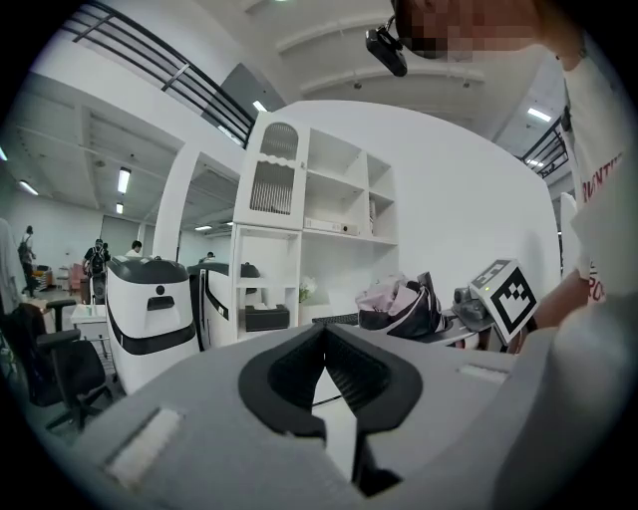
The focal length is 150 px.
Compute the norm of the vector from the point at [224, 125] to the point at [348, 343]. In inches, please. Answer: 118.8 inches
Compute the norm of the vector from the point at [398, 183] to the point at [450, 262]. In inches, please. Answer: 26.6 inches
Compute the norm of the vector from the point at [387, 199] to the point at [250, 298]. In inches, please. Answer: 55.0 inches
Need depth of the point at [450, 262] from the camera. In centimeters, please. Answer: 72.6 centimeters
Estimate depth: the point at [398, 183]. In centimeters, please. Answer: 101.7 centimeters
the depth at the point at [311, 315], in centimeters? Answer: 90.0 centimeters
